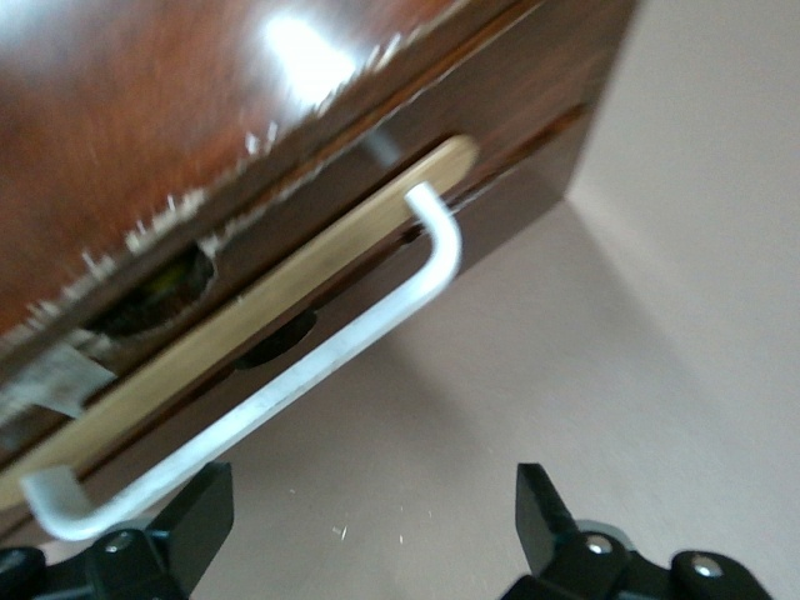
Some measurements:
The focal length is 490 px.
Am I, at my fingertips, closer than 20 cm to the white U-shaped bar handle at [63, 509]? yes
